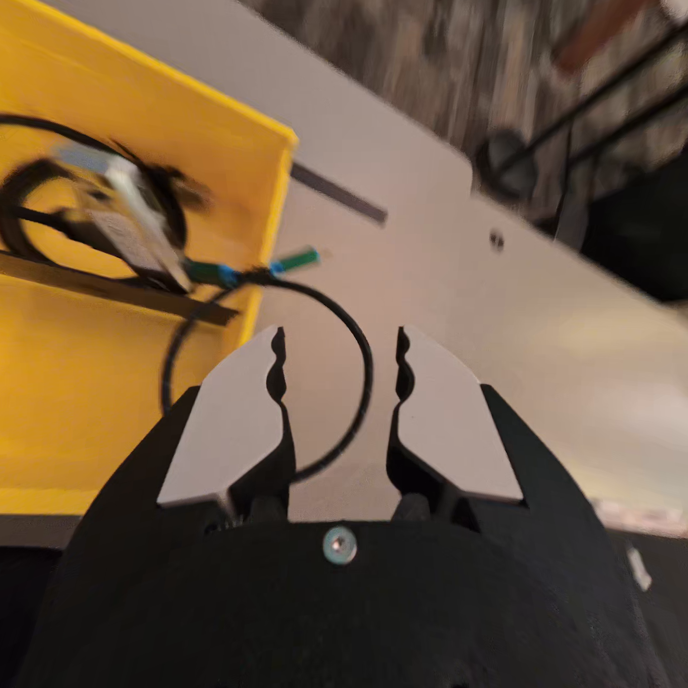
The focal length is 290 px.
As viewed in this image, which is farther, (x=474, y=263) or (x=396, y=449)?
(x=474, y=263)

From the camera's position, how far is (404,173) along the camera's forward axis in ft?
1.294

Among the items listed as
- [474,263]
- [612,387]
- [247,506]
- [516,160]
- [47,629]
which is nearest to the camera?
[47,629]

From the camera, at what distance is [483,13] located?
68.26 inches

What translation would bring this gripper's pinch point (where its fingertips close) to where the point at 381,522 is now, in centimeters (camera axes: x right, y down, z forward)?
(0.8, 4.0, -9.1)

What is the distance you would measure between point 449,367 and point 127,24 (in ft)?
1.450

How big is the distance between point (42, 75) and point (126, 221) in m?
0.150

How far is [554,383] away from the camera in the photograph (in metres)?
0.497

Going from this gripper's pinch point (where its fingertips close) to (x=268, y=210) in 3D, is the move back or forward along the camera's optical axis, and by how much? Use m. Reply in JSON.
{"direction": "forward", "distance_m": 0.084}

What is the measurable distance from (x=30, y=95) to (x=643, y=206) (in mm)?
1127

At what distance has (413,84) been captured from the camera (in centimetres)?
142.9

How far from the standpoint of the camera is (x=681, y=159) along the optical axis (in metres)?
0.650

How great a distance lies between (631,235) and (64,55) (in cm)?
114.0

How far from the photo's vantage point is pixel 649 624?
0.213 m

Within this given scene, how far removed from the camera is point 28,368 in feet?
0.721

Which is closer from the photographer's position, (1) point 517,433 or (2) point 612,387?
(1) point 517,433

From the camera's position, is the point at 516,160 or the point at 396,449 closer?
the point at 396,449

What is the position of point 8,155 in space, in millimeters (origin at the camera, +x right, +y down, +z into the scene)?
(-257, -144, 221)

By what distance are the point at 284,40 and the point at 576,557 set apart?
514 millimetres

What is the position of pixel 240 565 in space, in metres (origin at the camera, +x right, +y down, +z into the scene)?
(-0.017, 0.037, 0.048)

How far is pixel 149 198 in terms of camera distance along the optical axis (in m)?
0.163

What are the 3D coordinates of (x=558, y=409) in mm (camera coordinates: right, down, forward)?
(366, 112, 493)

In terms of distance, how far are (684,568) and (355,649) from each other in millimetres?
479

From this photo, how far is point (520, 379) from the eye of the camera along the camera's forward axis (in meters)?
0.465

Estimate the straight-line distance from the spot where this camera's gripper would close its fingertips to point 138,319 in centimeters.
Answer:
20.7

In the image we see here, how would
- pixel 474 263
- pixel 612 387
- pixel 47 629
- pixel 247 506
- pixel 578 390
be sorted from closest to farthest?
pixel 47 629 < pixel 247 506 < pixel 474 263 < pixel 578 390 < pixel 612 387

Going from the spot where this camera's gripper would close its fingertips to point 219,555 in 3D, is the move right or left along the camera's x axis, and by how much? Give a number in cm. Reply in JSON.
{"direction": "left", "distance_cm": 2.0}
